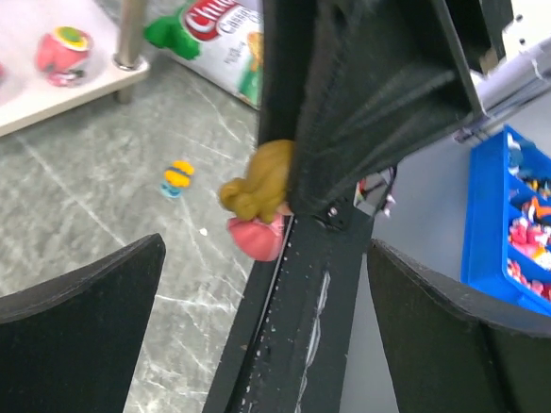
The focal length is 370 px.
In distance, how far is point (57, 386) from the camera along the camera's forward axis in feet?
0.268

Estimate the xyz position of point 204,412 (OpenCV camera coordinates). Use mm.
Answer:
(-73, 211, 377)

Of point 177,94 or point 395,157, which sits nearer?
point 395,157

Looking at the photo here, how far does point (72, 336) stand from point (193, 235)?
36.1 centimetres

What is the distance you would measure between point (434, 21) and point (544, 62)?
1.981 feet

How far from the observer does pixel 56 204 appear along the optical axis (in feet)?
1.291

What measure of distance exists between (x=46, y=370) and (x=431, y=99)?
0.464ft

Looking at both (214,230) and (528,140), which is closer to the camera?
(214,230)

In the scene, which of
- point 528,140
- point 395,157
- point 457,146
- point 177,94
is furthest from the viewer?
point 457,146

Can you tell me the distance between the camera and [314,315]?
0.468 meters

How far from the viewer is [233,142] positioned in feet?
1.722

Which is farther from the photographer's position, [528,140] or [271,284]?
[528,140]

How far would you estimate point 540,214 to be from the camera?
0.657 meters

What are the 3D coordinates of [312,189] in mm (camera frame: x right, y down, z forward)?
(15, -6, 145)

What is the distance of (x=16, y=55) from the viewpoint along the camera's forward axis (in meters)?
0.372

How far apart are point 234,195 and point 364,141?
5.9cm

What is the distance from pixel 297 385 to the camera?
42.3 centimetres

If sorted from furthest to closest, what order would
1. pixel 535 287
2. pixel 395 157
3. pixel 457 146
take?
pixel 457 146
pixel 535 287
pixel 395 157

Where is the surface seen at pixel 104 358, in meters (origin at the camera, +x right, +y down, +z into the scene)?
(-0.048, 0.043, 0.103)

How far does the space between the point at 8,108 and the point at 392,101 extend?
0.372 metres

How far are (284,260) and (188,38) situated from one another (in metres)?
0.319

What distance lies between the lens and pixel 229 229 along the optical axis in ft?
0.554

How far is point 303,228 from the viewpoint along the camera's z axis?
515 millimetres
